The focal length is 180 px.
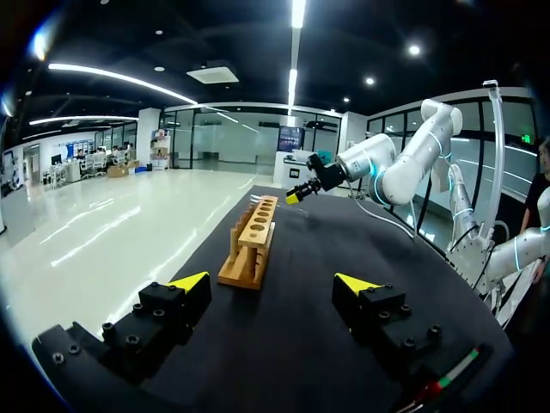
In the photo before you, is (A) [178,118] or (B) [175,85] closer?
(B) [175,85]

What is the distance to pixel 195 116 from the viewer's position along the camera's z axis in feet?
18.112

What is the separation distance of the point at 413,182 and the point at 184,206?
129.61 inches

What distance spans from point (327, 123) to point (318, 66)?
9.446 ft

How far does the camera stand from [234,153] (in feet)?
19.190

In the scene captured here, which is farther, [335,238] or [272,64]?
[272,64]

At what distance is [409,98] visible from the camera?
2.687 meters

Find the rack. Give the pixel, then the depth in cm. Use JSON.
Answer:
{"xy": [252, 241], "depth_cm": 23.9}

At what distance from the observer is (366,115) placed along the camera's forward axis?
4.802 m

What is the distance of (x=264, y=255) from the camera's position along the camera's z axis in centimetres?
31.9

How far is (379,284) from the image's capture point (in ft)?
0.926

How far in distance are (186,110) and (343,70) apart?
5647 millimetres

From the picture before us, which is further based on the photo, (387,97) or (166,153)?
(166,153)

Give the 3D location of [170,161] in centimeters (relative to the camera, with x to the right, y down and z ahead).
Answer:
(-424.1, -190.4, 599.5)

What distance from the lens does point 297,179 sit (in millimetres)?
3136

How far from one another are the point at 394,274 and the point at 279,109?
20.199ft

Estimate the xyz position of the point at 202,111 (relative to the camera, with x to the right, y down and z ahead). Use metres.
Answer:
(-2.788, -3.585, 5.464)

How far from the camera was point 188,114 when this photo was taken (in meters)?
5.520
